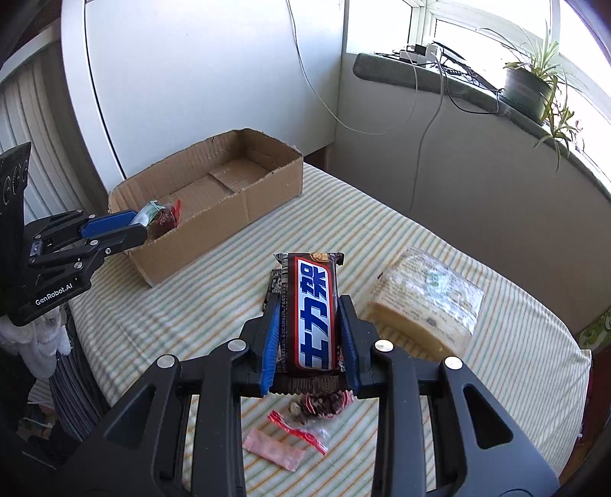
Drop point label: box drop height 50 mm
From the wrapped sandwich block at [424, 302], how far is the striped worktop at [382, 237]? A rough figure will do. 0.12 meters
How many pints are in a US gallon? There are 8 US pints in a US gallon.
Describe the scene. A black gripper holds a dark-wrapped snack bar above a table with a striped cover, where other wrapped items lie. Another robot arm on the left holds a packaged item at an open cardboard box. A potted plant and some cables sit on the windowsill behind.
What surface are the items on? A striped tablecloth
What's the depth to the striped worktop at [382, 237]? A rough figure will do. 0.29 meters
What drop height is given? 50 mm
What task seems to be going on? Robot arms seem to be picking up packaged snacks and putting them into a cardboard box.
